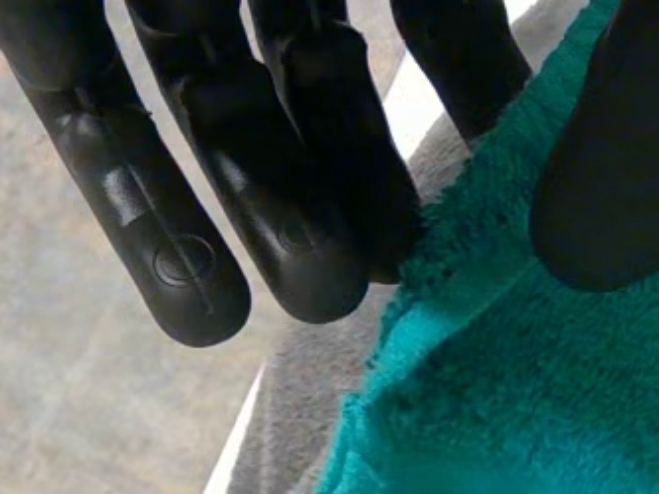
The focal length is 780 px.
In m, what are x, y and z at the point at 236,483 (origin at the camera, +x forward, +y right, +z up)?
(0.352, -0.042, -0.108)

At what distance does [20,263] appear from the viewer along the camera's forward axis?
1.832ft

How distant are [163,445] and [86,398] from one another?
0.068m

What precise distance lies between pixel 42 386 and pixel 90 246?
0.108 metres

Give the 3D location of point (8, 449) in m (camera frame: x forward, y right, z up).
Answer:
(0.574, -0.232, -0.148)

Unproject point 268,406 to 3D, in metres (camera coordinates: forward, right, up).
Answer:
(0.300, -0.023, -0.062)

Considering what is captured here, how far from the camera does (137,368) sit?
0.588m

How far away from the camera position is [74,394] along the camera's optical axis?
0.579 meters

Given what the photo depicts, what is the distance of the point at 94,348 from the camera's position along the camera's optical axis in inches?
22.76

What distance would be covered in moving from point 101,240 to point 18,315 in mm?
78

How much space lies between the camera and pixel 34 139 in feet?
1.802

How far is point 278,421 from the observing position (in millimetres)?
292

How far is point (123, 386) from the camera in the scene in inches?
23.12

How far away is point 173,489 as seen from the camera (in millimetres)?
608

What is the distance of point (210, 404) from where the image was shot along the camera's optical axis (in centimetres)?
60.5
